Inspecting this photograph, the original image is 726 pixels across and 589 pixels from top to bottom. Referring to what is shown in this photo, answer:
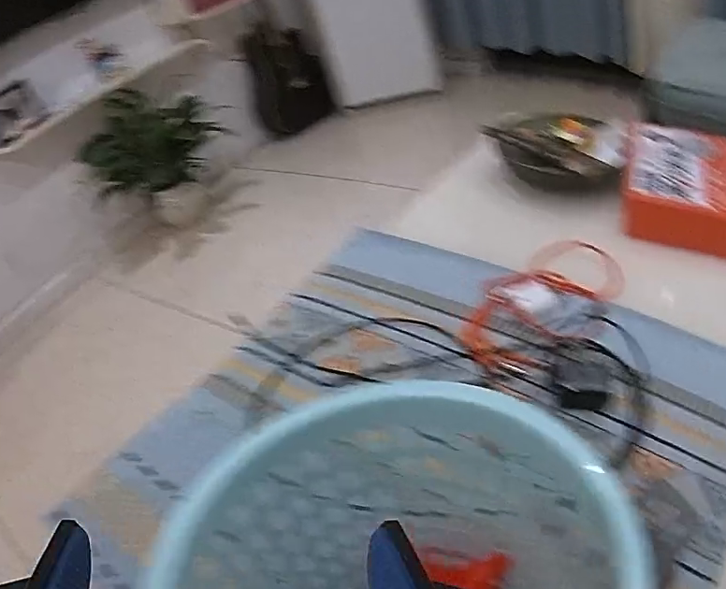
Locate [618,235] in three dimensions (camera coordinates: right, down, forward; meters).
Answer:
(0.415, -0.108, 0.863)

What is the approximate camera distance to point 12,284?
167.9cm

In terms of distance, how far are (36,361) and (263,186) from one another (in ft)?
3.398

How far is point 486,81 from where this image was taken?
2.553 m

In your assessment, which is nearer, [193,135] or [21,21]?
[21,21]

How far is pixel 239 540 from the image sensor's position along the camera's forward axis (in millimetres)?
336

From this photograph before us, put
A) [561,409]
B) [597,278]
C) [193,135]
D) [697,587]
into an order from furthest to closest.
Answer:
[193,135] → [597,278] → [561,409] → [697,587]

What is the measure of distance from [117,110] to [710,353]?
6.303 ft

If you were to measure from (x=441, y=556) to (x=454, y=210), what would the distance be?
674 mm

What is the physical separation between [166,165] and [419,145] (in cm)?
92.5

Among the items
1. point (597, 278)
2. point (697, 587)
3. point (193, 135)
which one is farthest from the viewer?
point (193, 135)

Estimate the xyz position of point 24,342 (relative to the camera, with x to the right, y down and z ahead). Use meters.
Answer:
(-1.106, 0.131, 1.665)

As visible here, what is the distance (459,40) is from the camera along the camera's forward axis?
2.550m

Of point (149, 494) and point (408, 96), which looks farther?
point (408, 96)

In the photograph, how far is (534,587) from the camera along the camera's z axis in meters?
0.361

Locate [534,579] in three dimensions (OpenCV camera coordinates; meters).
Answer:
(0.130, 0.190, 0.358)

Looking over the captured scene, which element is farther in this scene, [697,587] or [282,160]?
[282,160]

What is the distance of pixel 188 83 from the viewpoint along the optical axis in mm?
2107

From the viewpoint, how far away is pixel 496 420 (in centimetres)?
33.3

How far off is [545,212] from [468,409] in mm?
685

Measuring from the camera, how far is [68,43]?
5.487 feet

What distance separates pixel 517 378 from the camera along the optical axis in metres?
0.672

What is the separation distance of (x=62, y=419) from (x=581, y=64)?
8.742 feet
